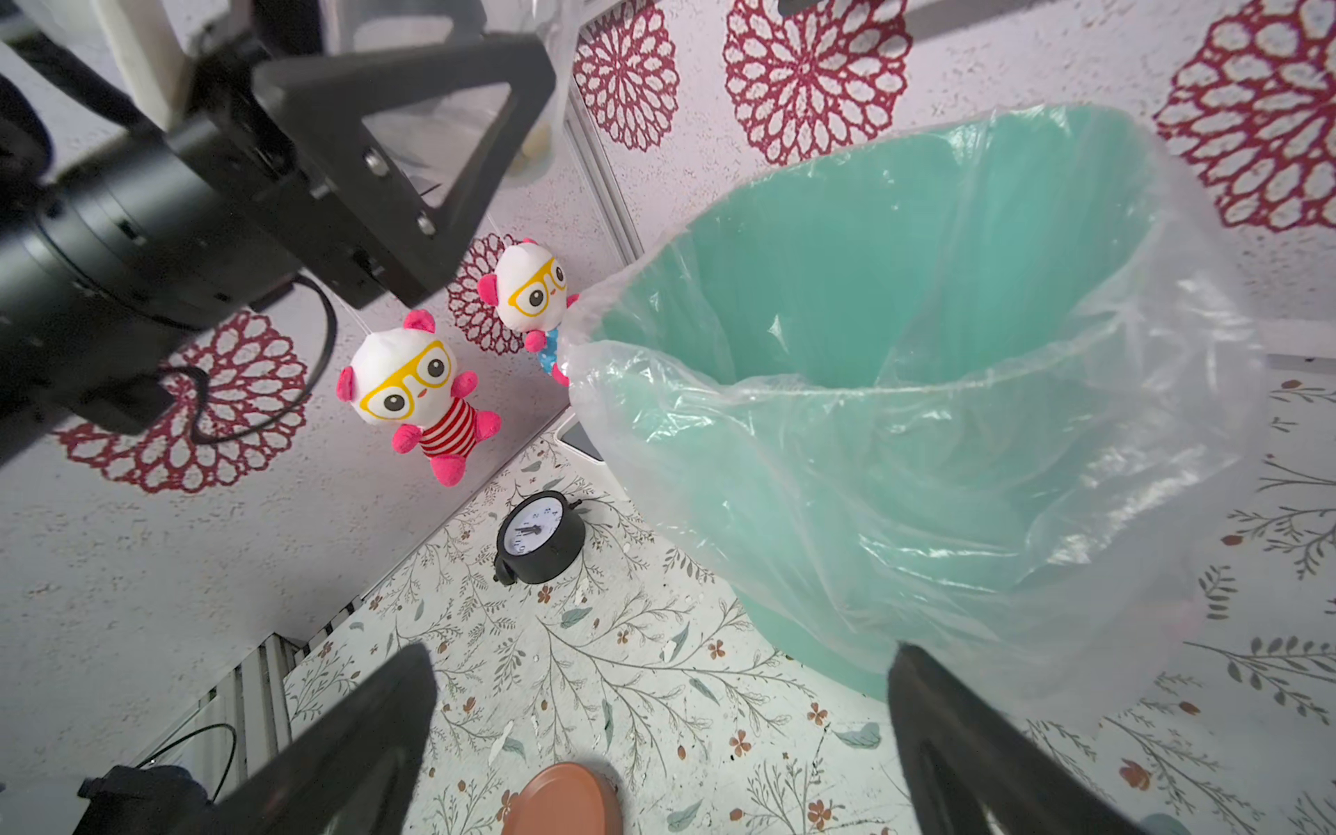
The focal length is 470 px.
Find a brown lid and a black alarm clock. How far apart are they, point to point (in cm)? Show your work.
Brown lid: pixel (568, 801), depth ≈ 31.4 cm
Black alarm clock: pixel (540, 537), depth ≈ 49.5 cm
Gap across the image ≈ 13.7 cm
Depth gap = 49.5 − 31.4 = 18.1 cm
Total distance = √(gap across the image² + depth gap²) = √(13.7² + 18.1²) = 22.7 cm
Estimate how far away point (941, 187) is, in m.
0.26
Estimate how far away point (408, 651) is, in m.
0.09
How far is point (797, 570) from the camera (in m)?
0.18
